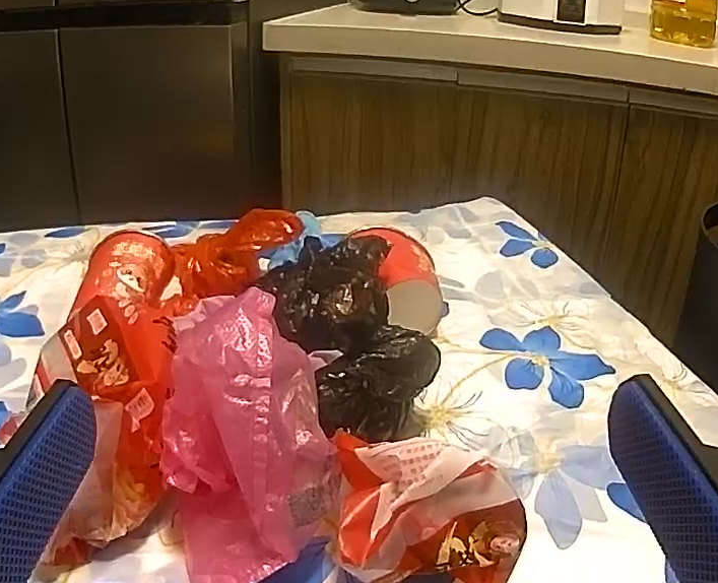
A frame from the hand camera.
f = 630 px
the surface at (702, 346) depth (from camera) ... 49 centimeters
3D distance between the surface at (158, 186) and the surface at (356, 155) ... 36 centimeters
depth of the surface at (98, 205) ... 112 centimeters
